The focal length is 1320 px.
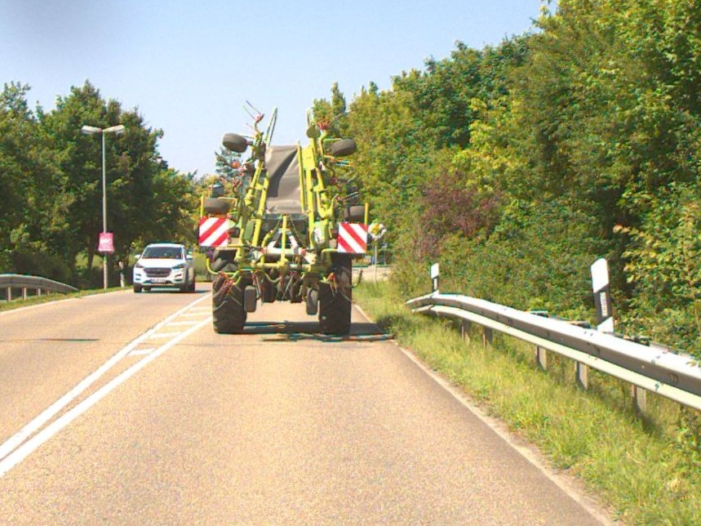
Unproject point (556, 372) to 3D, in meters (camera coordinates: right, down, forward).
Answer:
(2.02, 1.03, 13.16)

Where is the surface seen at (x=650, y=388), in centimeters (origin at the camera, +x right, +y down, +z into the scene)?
(240, 96, 1071)

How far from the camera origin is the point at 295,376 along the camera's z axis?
578 inches

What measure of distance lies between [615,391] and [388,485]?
406cm

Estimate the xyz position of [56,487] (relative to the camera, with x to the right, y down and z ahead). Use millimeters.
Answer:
(-1723, 1252, 7693)

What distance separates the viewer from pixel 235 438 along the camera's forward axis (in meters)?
9.80

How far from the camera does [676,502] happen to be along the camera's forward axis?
680 cm

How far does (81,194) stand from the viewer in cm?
6970

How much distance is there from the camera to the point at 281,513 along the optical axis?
709 centimetres

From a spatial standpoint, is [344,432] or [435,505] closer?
[435,505]

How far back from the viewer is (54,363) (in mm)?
15963

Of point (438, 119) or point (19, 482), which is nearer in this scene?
point (19, 482)

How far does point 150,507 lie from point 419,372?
8371 millimetres

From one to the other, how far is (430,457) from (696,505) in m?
2.74

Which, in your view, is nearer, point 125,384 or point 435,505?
point 435,505

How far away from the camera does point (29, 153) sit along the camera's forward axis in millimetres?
62226

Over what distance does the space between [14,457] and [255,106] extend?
11.8m

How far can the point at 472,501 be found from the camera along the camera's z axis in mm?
7497

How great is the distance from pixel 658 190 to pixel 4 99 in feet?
165

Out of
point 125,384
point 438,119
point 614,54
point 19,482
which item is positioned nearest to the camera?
point 19,482

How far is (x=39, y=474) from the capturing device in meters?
8.08

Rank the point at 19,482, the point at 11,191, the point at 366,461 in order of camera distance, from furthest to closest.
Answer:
the point at 11,191 > the point at 366,461 > the point at 19,482

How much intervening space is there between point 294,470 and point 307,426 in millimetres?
2124
